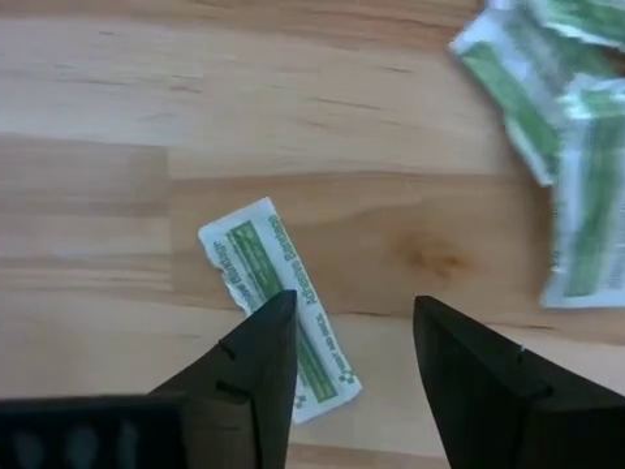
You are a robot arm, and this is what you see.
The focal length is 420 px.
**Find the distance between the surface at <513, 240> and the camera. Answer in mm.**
102 millimetres

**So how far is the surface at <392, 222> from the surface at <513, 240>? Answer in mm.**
30 millimetres

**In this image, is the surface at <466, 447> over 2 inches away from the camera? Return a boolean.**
true

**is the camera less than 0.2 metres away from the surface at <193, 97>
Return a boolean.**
true

